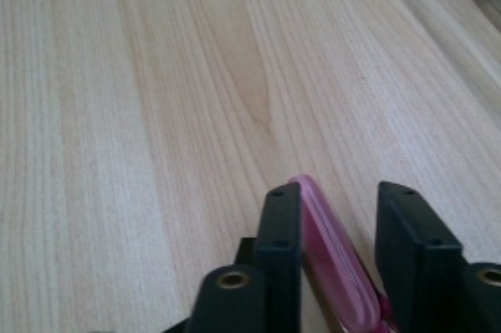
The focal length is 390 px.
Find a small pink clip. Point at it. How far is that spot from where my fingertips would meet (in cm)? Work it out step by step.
Where the fingertips would meet: pixel (336, 218), depth ≈ 11.2 cm
Small pink clip: pixel (361, 306), depth ≈ 9.4 cm
Ahead = object depth − fingertip depth = 9.4 − 11.2 = -1.8 cm
Right of the fingertips ≈ 0.5 cm
Down from the fingertips ≈ 2.0 cm
Total distance = √(ahead² + right² + down²) = √((-1.8)² + 0.5² + 2.0²) = 2.7 cm
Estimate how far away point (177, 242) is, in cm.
11.4
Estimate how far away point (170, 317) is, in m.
0.10
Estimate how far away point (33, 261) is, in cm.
11.2
